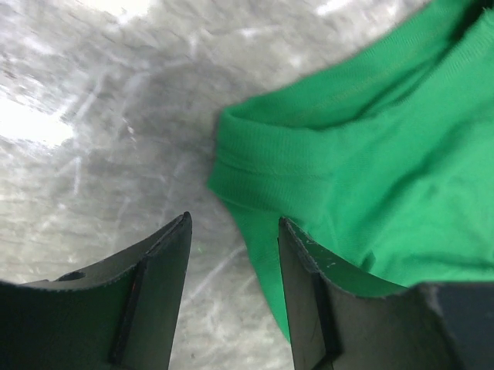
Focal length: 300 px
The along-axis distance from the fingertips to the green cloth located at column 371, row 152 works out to 7.0 centimetres.
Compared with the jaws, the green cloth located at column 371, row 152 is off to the right.
